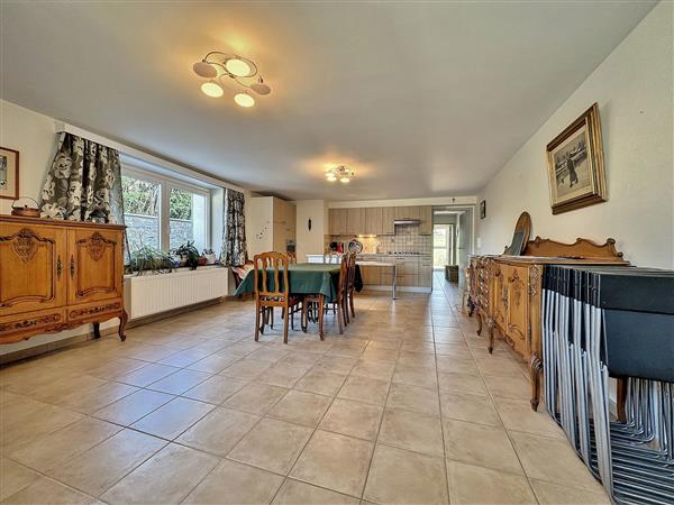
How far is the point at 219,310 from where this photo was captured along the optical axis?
15.0 feet

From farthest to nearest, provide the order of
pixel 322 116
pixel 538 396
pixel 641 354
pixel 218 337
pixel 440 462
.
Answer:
1. pixel 218 337
2. pixel 322 116
3. pixel 538 396
4. pixel 440 462
5. pixel 641 354

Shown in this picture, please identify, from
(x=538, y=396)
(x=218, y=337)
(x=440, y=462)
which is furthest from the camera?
(x=218, y=337)

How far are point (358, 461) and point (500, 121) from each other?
308 cm

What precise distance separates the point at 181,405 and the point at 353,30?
255cm

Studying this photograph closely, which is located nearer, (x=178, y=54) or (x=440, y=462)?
(x=440, y=462)

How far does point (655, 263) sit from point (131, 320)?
4894 mm

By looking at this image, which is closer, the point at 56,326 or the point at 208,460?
the point at 208,460

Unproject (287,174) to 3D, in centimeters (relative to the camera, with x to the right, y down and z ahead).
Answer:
(-87, -136, 457)

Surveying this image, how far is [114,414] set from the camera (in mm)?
1629

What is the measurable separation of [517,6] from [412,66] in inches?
24.3

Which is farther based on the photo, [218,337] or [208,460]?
[218,337]

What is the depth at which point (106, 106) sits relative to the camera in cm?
240

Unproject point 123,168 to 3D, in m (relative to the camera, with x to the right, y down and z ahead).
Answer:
(-2.93, -1.15, 3.61)

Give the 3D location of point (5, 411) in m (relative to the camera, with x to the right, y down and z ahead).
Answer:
(-2.07, 0.99, 1.64)

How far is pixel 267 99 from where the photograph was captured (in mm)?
2252

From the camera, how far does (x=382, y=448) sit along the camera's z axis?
1352mm

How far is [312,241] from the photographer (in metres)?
7.13

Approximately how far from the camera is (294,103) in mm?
2307

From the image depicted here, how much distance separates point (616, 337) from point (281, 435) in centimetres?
163

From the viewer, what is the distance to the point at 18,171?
249 centimetres

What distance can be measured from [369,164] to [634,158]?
9.51 ft

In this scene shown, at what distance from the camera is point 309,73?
190 centimetres
